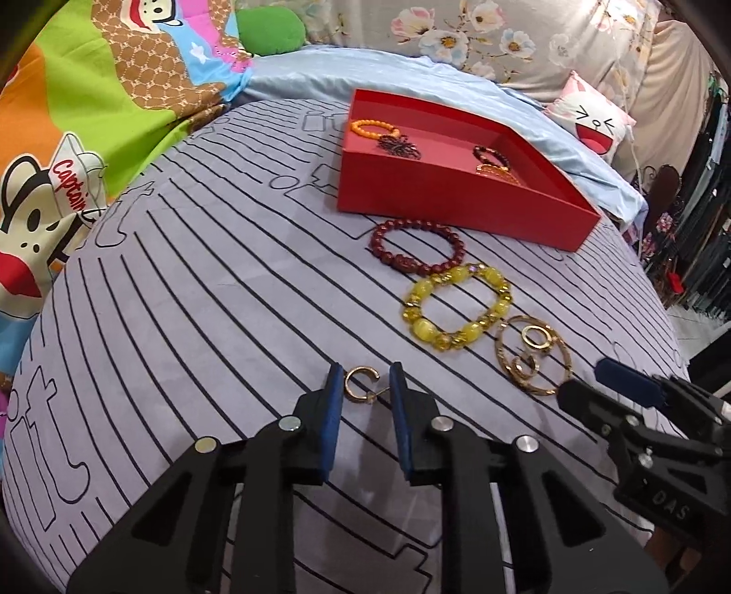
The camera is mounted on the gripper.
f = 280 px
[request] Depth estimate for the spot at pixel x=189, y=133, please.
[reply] ~32.1 centimeters
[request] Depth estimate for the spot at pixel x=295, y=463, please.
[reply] ~6.2 centimeters
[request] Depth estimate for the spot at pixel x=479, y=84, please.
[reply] ~83.0 centimeters
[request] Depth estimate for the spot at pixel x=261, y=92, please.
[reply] ~42.2 centimeters
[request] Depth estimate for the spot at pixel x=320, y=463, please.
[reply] ~6.2 centimeters
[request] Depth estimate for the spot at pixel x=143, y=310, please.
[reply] ~12.9 centimeters
